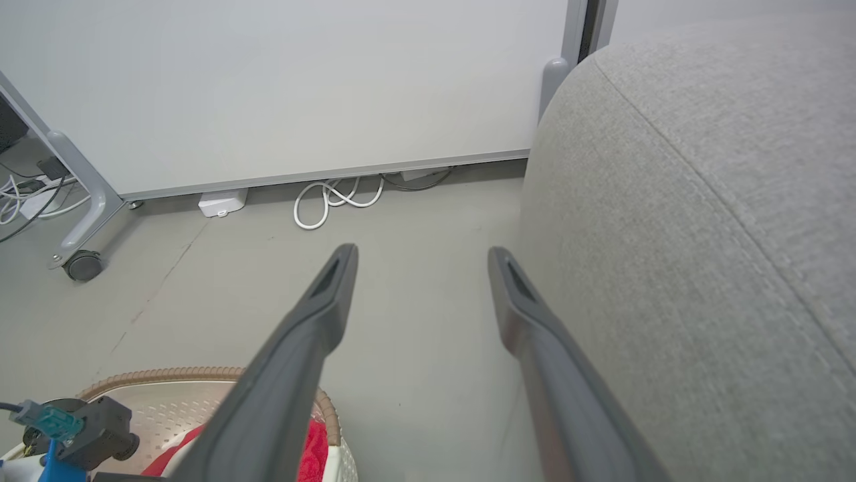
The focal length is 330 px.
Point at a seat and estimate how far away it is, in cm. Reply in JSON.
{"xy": [703, 235], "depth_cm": 13.1}
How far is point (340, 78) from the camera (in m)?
0.551
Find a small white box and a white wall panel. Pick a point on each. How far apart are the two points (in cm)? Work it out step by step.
Small white box: at (223, 200), depth ≈ 74.3 cm
White wall panel: at (301, 88), depth ≈ 56.3 cm
Difference across the image ≈ 30.1 cm
Depth difference = 74.3 - 56.3 = 18.0 cm
Total distance = √(difference across the image² + depth difference²) = √(30.1² + 18.0²) = 35.1 cm
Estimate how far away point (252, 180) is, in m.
0.701
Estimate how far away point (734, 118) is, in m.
0.151
